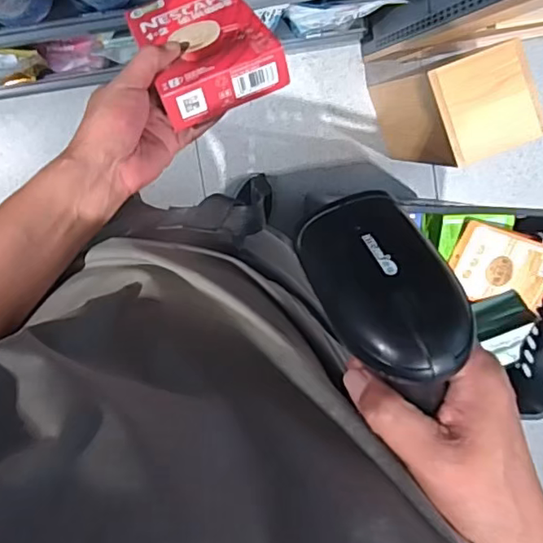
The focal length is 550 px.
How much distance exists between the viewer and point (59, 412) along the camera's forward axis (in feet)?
0.79

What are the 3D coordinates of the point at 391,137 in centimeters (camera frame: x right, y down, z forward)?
(30.6, -36.4, 147.9)

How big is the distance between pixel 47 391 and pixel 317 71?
1.26 m

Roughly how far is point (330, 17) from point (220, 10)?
701 millimetres

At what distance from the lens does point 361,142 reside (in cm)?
142.5

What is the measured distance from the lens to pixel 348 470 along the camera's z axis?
30.1cm

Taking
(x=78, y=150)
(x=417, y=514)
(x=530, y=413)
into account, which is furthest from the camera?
(x=530, y=413)

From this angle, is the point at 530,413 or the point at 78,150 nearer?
the point at 78,150

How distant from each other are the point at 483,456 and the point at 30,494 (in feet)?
0.68

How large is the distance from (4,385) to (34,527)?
79 millimetres

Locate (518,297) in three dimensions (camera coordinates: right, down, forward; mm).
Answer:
(418, 33, 1050)

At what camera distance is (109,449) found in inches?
9.12

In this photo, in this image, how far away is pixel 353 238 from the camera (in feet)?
0.97

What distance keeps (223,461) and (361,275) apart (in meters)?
0.11

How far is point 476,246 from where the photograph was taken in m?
1.00

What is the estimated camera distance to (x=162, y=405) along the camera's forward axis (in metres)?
0.28

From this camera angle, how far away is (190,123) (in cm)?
40.9

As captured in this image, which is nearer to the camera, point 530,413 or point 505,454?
point 505,454

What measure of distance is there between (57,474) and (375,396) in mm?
157

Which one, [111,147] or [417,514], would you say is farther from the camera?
[111,147]

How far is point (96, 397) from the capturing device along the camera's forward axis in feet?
0.83

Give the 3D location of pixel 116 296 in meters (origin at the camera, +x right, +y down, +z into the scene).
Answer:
(-0.102, 0.015, 0.352)

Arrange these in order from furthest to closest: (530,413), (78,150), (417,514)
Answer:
(530,413) > (78,150) > (417,514)
